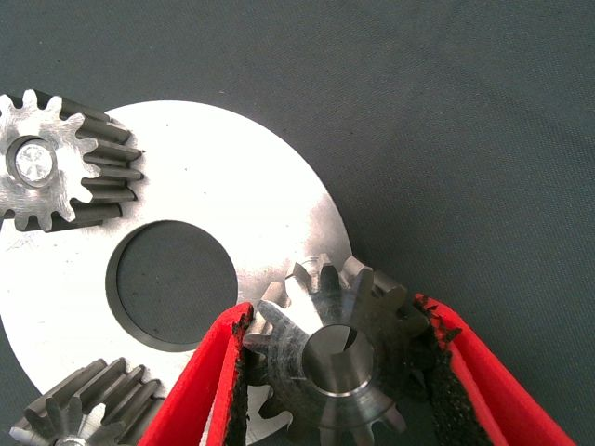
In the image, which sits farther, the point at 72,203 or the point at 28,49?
the point at 28,49

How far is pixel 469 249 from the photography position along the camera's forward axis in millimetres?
138

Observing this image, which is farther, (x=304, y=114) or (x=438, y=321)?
(x=304, y=114)

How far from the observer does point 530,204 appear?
137mm

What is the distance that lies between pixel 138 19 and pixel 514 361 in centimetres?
19.7

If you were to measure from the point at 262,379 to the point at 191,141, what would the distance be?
0.086 metres

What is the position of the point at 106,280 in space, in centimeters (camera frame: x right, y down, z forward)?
(-7.4, 2.3, 13.4)

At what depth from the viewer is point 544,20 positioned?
131 millimetres

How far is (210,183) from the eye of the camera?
129mm

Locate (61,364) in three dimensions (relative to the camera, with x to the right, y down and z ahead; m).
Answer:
(-0.093, 0.057, 0.136)

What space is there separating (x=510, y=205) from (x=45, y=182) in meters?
0.162

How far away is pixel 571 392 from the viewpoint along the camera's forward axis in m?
0.143

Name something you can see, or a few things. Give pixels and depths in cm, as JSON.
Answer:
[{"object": "plate", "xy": [231, 186], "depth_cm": 12.9}, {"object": "smaller gear", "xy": [335, 363], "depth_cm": 7.9}]

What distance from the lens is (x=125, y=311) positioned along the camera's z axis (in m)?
0.139

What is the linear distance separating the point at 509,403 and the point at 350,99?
0.107m

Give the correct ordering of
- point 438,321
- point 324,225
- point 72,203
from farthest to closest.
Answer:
point 324,225 → point 72,203 → point 438,321

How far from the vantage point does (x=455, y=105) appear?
134 millimetres

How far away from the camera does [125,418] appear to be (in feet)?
0.385
